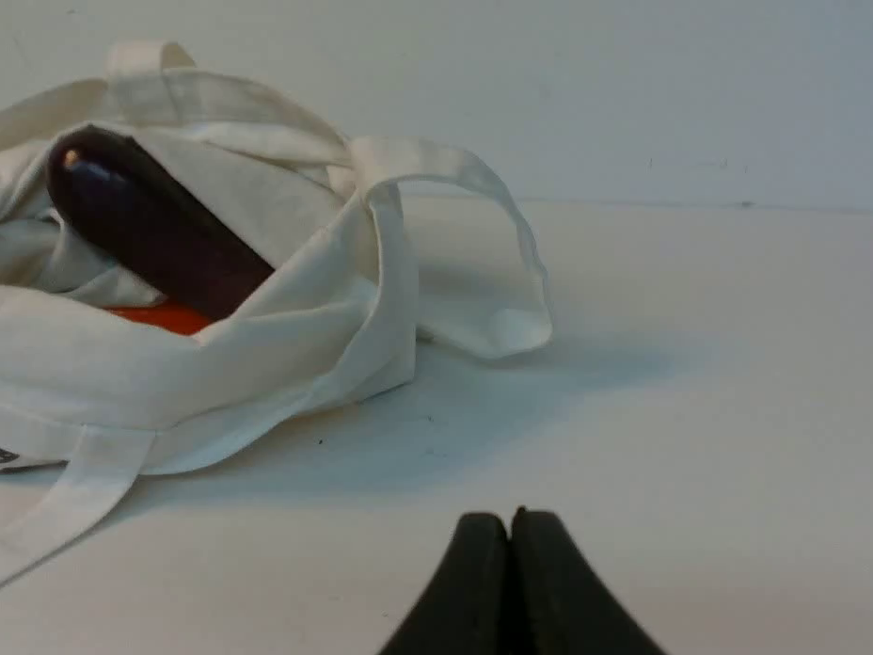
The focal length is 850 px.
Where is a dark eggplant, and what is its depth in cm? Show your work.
Pixel: (122, 200)
Edge pixels: (117, 259), (183, 187)
Size in pixels = √((183 - 117)² + (259 - 187)²) = 98 px
Physical size ≈ 4.6 cm
Distance from the camera = focal length · physical size / size in pixels = 850 · 4.6 / 98 = 39.9 cm
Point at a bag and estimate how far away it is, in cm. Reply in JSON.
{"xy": [14, 379], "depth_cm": 31.4}
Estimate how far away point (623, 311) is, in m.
0.50
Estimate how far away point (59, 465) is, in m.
0.37
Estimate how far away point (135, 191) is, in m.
0.37
